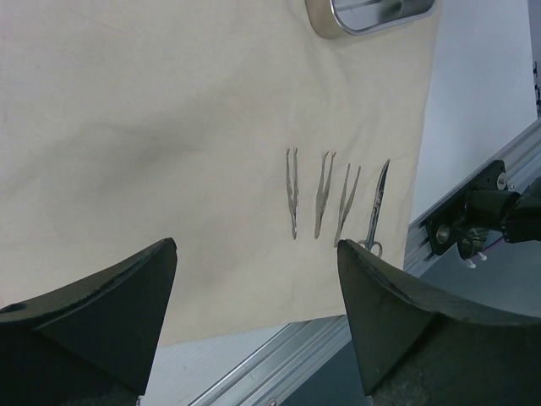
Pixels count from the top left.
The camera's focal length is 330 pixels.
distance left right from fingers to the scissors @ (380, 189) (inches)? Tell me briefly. From here, 5.7 inches to the right.
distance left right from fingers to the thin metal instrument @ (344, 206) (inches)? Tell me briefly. From here, 3.7 inches to the right.
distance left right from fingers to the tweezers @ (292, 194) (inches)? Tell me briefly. From here, 1.1 inches to the right.
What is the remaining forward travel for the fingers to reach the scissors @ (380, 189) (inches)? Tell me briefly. 8.2 inches from the fingertips.
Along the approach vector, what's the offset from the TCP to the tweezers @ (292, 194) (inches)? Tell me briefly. Close to 6.3 inches.
